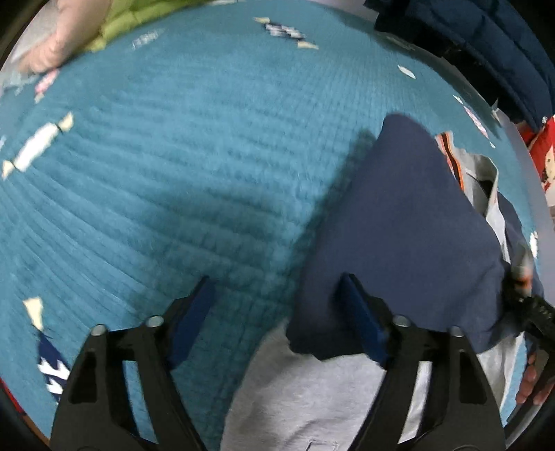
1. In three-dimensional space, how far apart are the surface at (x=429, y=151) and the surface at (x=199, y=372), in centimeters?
24.7
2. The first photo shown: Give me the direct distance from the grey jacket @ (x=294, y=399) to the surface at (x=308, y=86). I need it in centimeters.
28.3
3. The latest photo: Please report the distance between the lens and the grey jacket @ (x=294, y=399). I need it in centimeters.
10.0
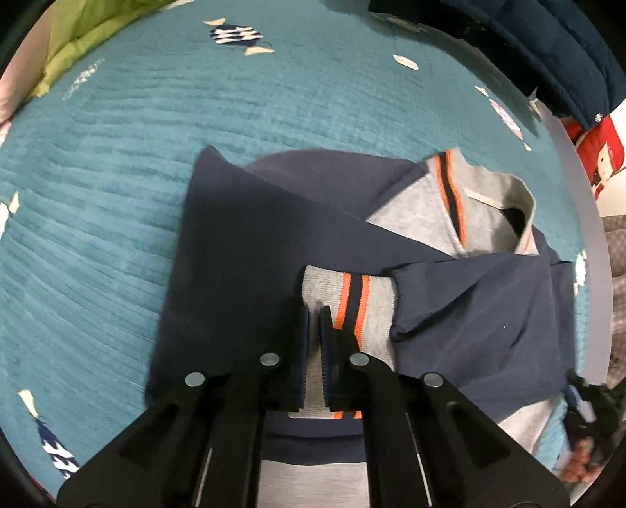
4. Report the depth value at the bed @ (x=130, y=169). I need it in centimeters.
14.4
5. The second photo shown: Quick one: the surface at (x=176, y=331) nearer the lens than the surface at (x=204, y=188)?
Yep.
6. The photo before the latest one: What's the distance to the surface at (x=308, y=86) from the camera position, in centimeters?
20.1
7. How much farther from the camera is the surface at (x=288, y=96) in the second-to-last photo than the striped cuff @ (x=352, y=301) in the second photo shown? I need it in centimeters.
5.1
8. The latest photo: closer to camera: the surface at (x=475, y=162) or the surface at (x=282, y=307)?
surface at (x=282, y=307)
